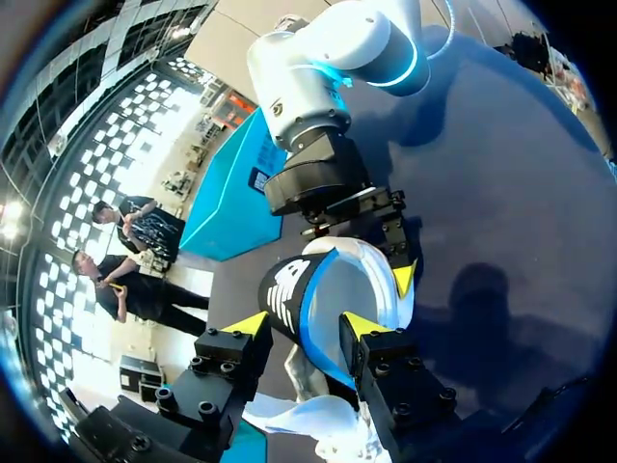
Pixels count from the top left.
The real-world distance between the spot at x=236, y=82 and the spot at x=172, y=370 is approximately 5.524 m.
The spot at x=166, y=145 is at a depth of 5.345 m.
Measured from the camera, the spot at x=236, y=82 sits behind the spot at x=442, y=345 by 1.682 m.
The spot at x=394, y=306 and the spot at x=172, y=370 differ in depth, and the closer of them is the spot at x=394, y=306.
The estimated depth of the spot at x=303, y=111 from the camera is 0.175 m.
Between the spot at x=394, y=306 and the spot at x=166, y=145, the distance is 7.889 m.
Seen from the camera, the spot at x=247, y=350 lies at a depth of 0.075 m.
